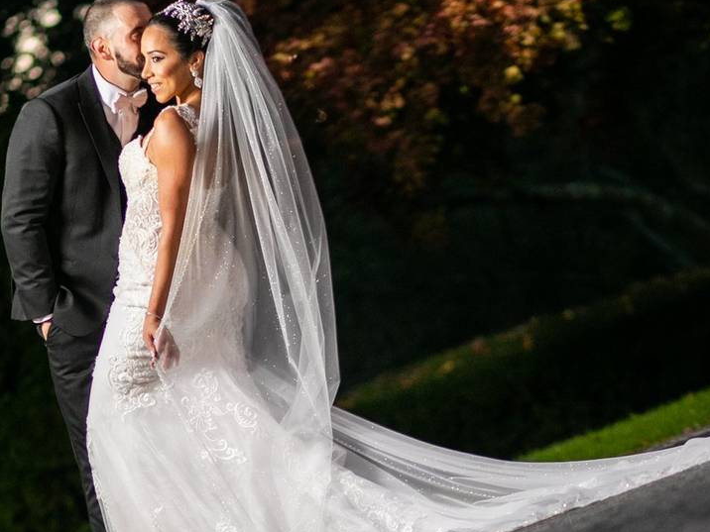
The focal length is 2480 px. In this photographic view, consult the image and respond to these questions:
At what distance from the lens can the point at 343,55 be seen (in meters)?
15.4

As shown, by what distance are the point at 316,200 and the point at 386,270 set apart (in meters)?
27.1

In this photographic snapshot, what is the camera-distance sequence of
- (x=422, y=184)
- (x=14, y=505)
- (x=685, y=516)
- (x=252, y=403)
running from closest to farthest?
(x=685, y=516)
(x=252, y=403)
(x=14, y=505)
(x=422, y=184)

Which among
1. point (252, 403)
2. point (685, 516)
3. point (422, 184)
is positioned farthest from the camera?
point (422, 184)

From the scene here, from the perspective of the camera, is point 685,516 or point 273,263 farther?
point 273,263

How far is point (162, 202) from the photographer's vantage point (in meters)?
8.74

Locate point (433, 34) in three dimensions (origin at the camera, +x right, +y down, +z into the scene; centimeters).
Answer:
(47, -139, 1485)

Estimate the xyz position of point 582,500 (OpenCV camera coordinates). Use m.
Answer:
(0.75, 0.78, 8.24)

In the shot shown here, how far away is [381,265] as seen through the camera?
36312 millimetres

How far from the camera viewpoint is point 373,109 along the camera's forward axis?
1582 centimetres

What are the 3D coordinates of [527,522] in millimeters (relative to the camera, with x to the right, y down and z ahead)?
(568, 848, 8207)

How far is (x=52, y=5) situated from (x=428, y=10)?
3.47m

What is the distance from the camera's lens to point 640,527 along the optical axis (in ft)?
22.4

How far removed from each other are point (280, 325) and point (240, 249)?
1.07ft

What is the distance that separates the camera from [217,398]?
9.01 metres

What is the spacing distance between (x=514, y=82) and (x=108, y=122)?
5.52m

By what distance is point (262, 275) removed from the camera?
31.1 feet

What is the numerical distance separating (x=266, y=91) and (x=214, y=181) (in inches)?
17.8

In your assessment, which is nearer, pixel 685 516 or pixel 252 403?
pixel 685 516

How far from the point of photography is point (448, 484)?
367 inches

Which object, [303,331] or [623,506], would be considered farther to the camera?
[303,331]

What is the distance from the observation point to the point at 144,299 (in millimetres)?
9019

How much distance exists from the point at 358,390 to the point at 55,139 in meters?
16.4
